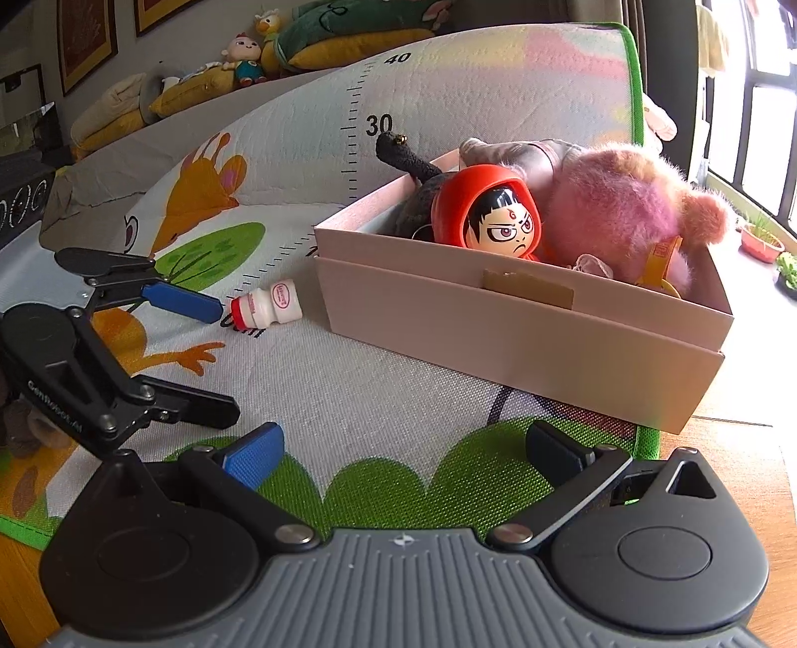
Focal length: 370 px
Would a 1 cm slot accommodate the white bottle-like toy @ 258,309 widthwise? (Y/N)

N

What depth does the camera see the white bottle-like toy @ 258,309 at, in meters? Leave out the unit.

0.222

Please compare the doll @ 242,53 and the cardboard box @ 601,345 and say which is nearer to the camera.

cardboard box

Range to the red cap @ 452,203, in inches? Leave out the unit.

5.9

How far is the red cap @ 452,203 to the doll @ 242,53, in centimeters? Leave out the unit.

135.2

